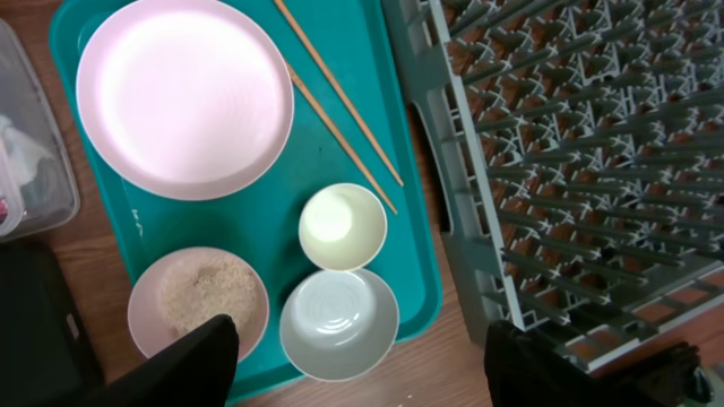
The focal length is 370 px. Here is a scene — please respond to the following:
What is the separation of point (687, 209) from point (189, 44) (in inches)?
25.01

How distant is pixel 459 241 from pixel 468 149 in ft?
0.383

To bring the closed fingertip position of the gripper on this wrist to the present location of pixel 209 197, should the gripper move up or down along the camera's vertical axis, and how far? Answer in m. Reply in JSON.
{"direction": "up", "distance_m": 0.041}

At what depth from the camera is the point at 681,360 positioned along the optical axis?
52.7 cm

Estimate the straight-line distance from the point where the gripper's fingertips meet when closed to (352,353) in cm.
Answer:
32.8

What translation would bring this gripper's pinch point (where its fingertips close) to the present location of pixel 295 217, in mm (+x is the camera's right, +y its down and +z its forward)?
(-70, -20, 292)

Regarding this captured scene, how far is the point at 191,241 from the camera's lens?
0.366 metres

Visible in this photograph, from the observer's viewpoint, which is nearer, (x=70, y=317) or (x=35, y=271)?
(x=35, y=271)

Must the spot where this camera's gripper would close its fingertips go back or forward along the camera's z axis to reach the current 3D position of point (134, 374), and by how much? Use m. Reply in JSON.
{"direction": "back", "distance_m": 0.032}

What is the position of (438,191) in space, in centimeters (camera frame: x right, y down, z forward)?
(8.7, -1.5, 42.5)

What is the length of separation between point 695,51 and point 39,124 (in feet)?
2.419

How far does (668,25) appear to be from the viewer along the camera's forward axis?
46.0 centimetres

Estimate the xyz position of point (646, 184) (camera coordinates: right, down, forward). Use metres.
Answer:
(0.377, -0.027, 0.485)

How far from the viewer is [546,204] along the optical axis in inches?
16.67

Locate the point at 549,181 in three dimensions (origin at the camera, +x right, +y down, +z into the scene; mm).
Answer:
(224, -28, 441)

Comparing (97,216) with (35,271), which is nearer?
(35,271)

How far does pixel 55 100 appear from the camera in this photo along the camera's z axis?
332 mm

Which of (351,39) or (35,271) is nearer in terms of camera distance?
(35,271)

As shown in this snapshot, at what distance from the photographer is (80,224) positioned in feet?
1.132

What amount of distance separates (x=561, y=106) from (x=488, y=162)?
0.328 feet

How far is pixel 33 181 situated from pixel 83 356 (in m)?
0.163

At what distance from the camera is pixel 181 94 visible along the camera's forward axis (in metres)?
0.350

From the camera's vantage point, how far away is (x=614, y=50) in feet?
1.478

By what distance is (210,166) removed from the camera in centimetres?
36.1

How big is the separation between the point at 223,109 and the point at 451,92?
221 millimetres
